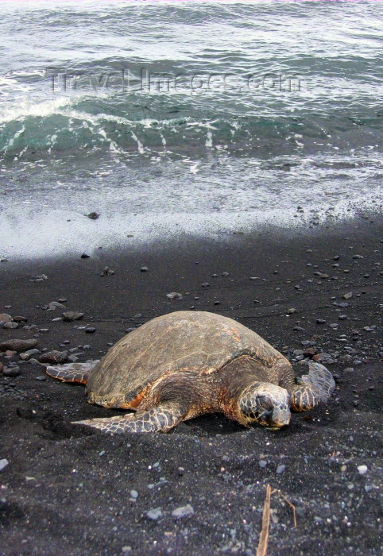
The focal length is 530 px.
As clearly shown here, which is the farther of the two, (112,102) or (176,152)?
(112,102)

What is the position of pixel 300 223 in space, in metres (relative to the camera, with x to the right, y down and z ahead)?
(1.37, -0.68, 6.64)

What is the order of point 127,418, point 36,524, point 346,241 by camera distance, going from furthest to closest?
point 346,241, point 127,418, point 36,524

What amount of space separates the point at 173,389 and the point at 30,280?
105 inches

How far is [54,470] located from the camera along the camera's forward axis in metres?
2.62

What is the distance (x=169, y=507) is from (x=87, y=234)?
14.6ft

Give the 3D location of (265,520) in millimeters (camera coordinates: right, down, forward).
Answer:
(317, 1035, 2254)

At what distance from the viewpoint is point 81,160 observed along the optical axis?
345 inches

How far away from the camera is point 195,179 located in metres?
7.99

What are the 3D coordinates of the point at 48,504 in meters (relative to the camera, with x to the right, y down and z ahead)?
(-0.63, 1.00, 2.33)

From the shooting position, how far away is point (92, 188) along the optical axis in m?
7.65

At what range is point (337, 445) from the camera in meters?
2.83

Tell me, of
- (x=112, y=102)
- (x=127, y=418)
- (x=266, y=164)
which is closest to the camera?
(x=127, y=418)

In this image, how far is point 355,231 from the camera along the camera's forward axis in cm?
645

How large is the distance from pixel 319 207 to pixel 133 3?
1527 centimetres

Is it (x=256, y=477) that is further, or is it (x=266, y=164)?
(x=266, y=164)

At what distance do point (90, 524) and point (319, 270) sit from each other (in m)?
3.99

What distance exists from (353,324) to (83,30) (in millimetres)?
14905

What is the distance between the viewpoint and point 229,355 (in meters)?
3.51

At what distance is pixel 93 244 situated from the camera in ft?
20.2

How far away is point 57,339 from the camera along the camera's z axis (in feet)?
14.8

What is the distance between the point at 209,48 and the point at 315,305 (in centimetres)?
1178

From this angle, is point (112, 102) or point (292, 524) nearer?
point (292, 524)
